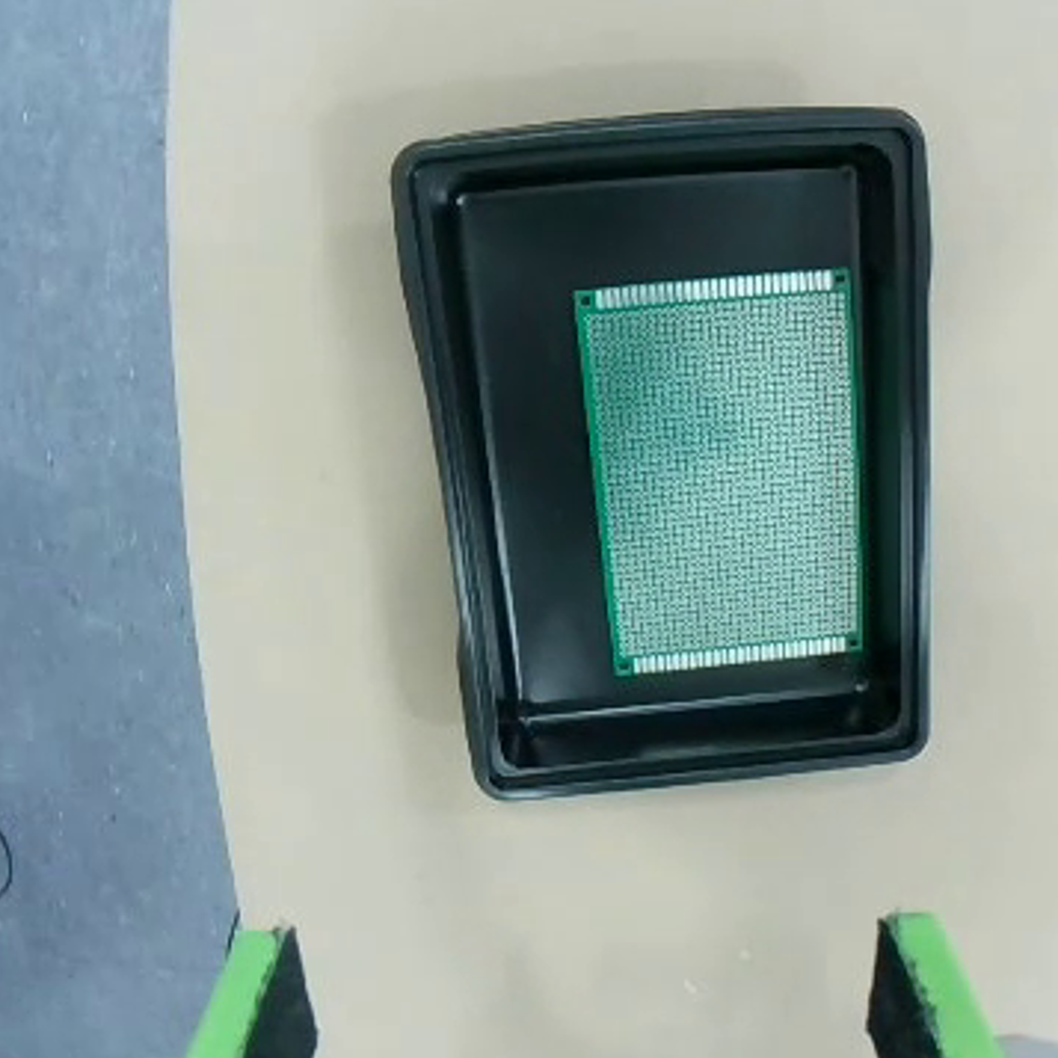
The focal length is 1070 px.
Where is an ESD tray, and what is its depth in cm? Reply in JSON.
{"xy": [499, 481], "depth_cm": 31.3}
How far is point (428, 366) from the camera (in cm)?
26.8
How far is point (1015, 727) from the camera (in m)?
0.35
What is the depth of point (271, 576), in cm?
32.4
